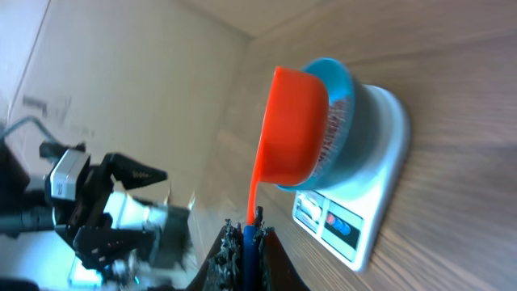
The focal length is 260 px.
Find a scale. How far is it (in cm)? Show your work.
Location: (338, 210)
Edges: (324, 246), (381, 88)
Size in pixels = √((381 - 324)² + (246 - 88)²) = 168 px
Actual size ≈ 21.4 cm
Depth = focal length × actual size / size in pixels = 260 × 21.4 / 168 = 33.1 cm
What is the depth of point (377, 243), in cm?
29.5
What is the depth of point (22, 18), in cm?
79.1
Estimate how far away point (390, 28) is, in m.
0.378
